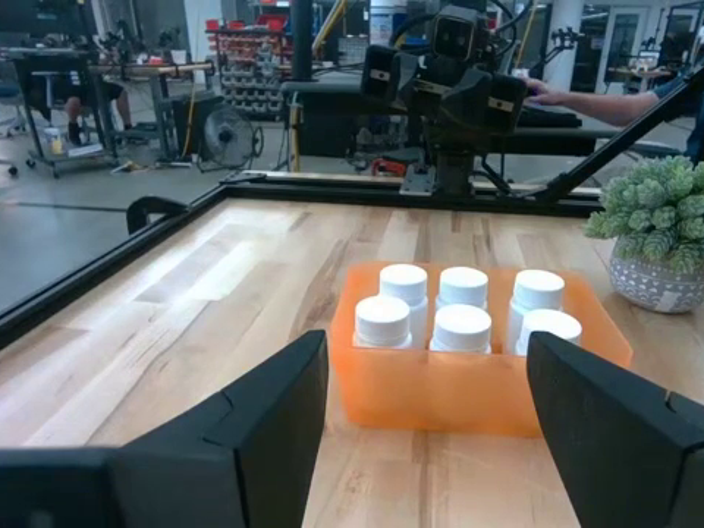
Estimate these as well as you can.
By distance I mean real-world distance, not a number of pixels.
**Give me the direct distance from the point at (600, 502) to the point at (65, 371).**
Around 39.3 centimeters.

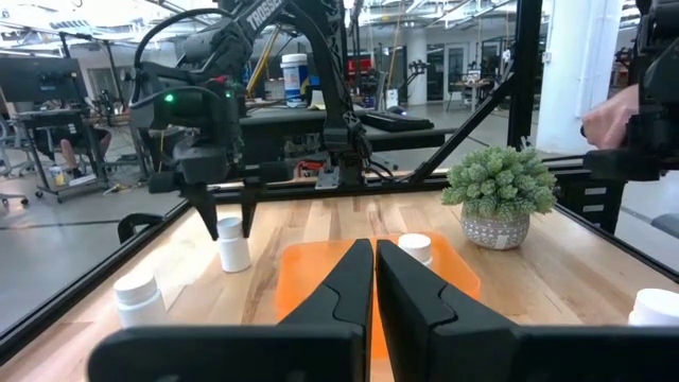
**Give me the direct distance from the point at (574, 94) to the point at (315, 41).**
Around 303.5 centimeters.

